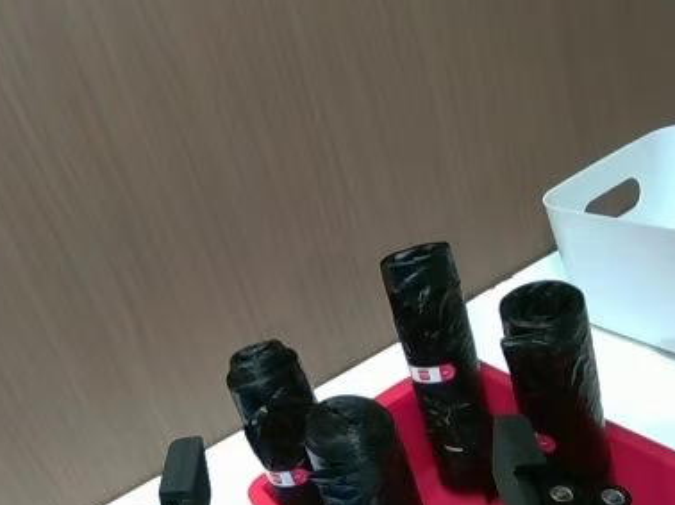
Q: open gripper how much for the black tube located at column 422, row 282?
Options: 7 mm | 23 mm | 42 mm | 13 mm
A: 42 mm
Q: How long is the black tube located at column 422, row 282 please?
Options: 48 mm | 162 mm | 108 mm | 72 mm
A: 162 mm
